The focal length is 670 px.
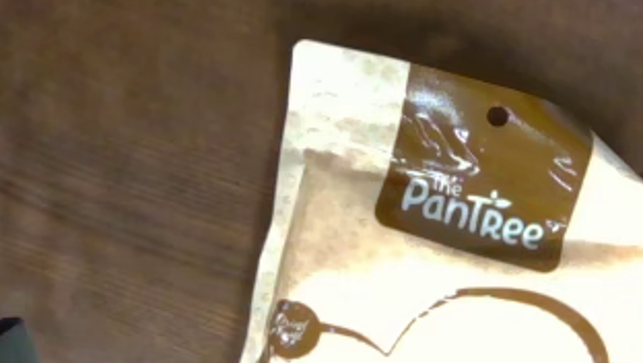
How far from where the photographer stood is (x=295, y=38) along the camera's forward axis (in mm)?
272

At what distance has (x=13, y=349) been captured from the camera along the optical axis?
3.76 inches

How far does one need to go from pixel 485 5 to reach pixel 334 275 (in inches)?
4.84

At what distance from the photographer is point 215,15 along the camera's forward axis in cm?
27.5

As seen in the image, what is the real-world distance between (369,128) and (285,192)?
43 mm

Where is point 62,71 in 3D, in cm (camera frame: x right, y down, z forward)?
(-10.7, -4.6, 28.3)

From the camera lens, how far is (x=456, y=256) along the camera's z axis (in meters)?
0.247

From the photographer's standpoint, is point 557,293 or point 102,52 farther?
point 102,52

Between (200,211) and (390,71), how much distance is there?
0.098m

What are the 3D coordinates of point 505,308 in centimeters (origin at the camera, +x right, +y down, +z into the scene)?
(6.8, 4.6, 24.5)

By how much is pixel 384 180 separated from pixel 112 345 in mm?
132

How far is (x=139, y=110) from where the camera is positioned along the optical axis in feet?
0.920

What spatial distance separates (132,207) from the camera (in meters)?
0.283

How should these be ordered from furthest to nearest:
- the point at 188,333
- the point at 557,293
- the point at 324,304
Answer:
the point at 188,333, the point at 324,304, the point at 557,293

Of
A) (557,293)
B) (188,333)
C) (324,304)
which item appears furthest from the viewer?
(188,333)

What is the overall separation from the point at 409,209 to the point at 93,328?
5.51 inches

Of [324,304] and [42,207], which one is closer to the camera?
[324,304]

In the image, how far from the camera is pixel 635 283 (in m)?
0.237

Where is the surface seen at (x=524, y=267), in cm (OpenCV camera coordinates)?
(7.4, 3.1, 24.2)

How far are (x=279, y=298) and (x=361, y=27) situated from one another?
0.369ft

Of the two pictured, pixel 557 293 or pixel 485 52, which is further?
pixel 485 52

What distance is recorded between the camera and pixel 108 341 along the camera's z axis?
0.288 metres

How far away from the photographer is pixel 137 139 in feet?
0.923
